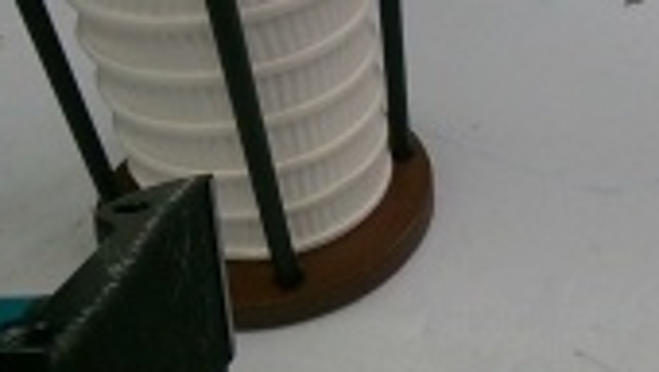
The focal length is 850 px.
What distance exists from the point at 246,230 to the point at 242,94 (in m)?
0.052

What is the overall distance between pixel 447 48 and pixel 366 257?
0.458 feet

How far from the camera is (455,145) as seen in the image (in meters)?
0.302

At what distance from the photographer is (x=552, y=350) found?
222mm

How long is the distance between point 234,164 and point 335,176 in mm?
29

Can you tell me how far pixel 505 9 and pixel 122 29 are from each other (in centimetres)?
21.1

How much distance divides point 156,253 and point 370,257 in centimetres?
15.5

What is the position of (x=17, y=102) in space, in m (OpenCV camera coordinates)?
(-0.121, -0.032, 0.360)

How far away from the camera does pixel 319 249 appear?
24.7 centimetres

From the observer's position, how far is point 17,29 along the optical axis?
413mm

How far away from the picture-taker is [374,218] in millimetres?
256

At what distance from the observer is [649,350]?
21.6 centimetres

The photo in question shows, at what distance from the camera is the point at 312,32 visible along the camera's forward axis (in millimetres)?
214

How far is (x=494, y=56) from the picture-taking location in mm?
346

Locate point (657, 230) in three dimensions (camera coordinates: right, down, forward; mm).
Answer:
(102, 13, 253)

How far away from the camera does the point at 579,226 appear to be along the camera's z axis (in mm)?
259

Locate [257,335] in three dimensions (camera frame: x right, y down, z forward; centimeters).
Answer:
(-2.0, 4.2, 24.2)
